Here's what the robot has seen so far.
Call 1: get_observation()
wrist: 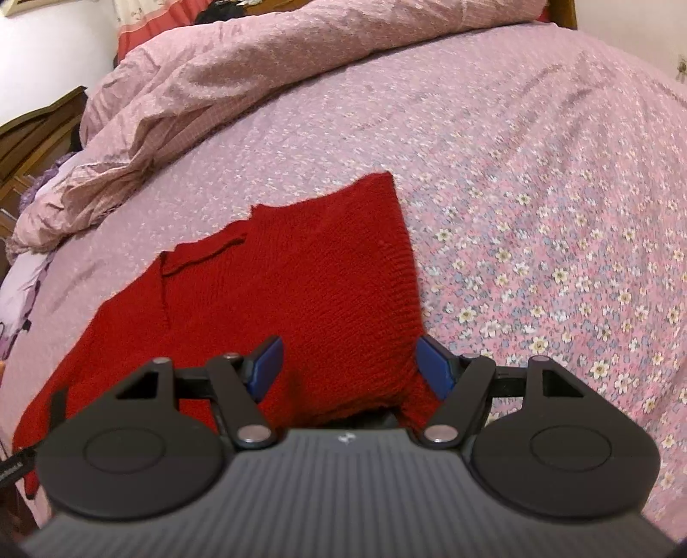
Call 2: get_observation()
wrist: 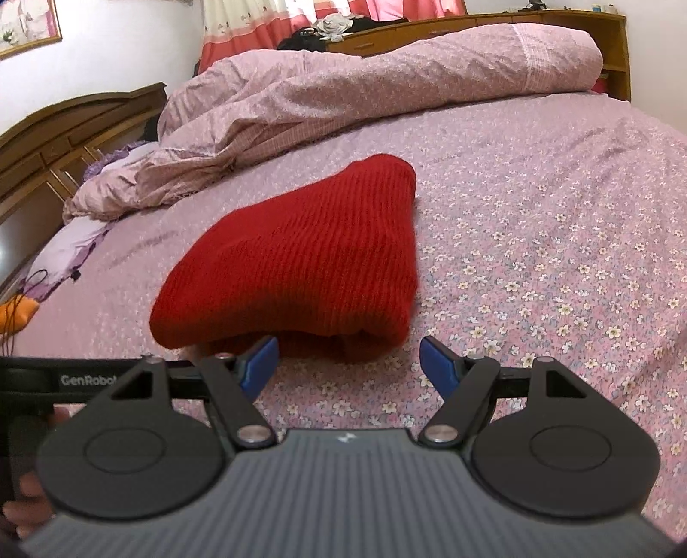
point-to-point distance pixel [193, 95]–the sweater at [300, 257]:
132.2 centimetres
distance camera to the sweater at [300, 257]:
20.1 centimetres
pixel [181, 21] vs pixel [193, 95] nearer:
pixel [193, 95]
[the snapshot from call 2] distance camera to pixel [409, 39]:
186.3 centimetres
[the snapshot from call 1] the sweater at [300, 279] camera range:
22.2 centimetres
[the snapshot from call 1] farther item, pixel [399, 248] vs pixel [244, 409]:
pixel [399, 248]
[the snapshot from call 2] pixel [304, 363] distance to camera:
23.6 centimetres
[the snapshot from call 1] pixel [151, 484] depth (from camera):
3.7 centimetres
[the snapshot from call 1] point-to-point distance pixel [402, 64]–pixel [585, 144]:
37.9 centimetres
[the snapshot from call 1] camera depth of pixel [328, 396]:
14.3 centimetres
